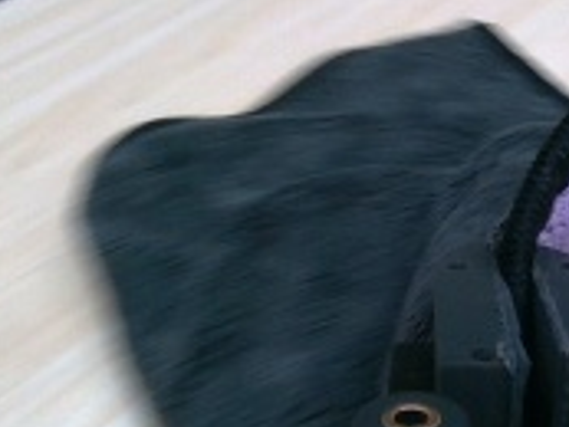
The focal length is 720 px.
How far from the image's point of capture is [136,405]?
9.03 inches

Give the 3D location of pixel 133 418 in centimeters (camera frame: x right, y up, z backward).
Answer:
(-4.4, -6.2, -22.6)

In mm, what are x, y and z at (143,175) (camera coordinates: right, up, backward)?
(-48, 13, -272)

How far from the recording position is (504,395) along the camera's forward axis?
7.4 centimetres

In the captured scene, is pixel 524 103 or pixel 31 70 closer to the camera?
pixel 524 103

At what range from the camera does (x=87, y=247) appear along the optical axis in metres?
0.277

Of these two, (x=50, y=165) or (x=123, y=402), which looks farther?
(x=50, y=165)

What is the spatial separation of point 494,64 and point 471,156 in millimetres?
61

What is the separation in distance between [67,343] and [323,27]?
7.24 inches

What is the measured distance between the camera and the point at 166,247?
0.834ft

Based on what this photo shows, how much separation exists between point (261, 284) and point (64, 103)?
0.145m

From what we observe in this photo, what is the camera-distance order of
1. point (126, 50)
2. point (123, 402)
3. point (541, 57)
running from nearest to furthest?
point (123, 402) < point (541, 57) < point (126, 50)

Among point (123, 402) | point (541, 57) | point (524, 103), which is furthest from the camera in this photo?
point (541, 57)

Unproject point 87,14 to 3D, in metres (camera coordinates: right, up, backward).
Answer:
(-0.092, 0.096, -0.381)

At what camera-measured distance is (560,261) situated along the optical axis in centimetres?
9.9

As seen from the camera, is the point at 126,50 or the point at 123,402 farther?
the point at 126,50

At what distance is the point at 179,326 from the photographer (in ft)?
0.773

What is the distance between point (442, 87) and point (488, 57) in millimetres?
29

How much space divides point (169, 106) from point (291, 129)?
0.221 ft

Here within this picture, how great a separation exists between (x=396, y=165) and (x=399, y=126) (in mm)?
23

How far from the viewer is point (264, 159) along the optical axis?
0.895 ft

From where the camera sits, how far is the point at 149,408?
8.92 inches

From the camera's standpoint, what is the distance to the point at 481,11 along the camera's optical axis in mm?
337
